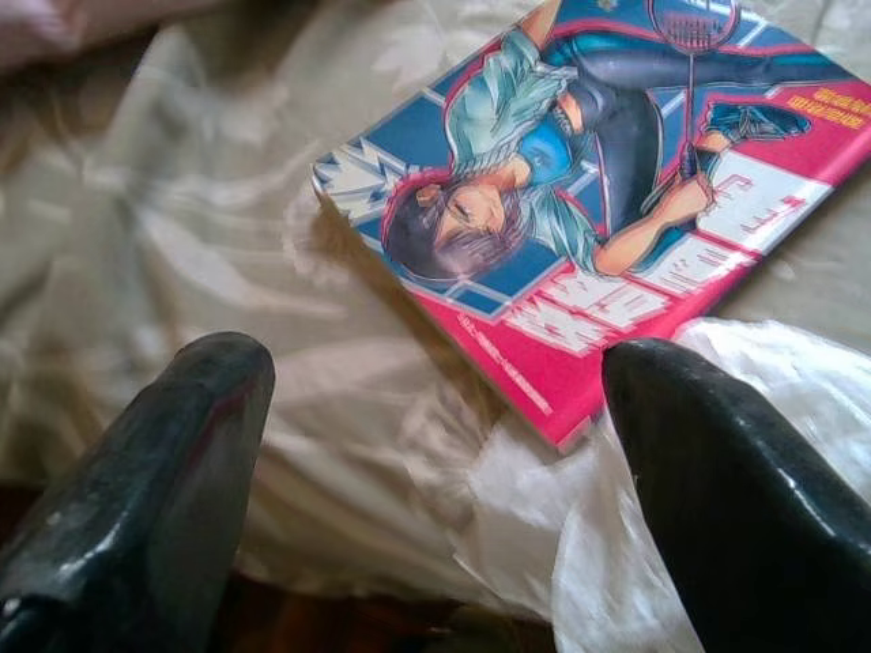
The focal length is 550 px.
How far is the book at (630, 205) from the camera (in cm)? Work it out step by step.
True size ≈ 15.2 cm
Endpoints: (481, 51), (719, 297)
Apparent size = sqrt((719 - 481)^2 + (297 - 51)^2) = 342 px
Depth = focal length * true size / apparent size = 550 * 15.2 / 342 = 24.4 cm
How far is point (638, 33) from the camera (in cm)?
24.7
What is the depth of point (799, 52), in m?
0.234
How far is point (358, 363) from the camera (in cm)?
23.1
